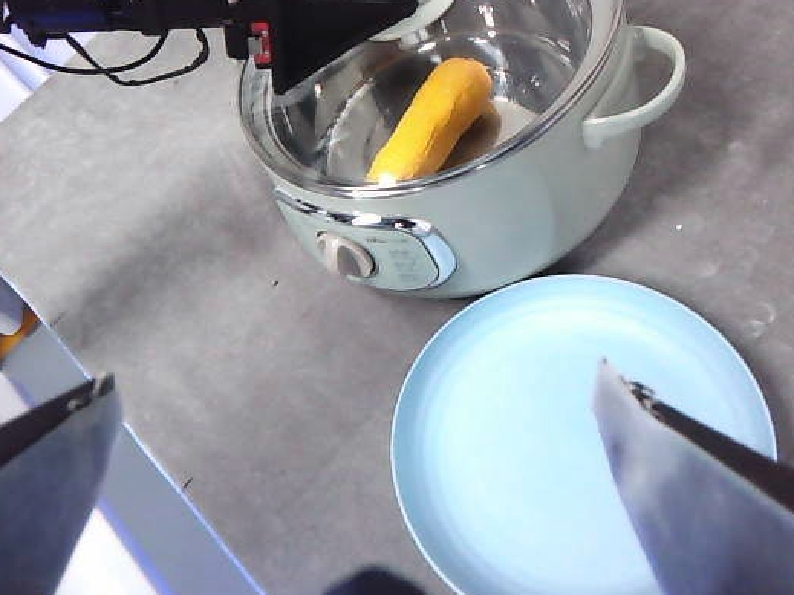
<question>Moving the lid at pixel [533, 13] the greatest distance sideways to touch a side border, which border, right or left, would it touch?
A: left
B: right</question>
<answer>A</answer>
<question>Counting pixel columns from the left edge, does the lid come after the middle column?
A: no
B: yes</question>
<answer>B</answer>
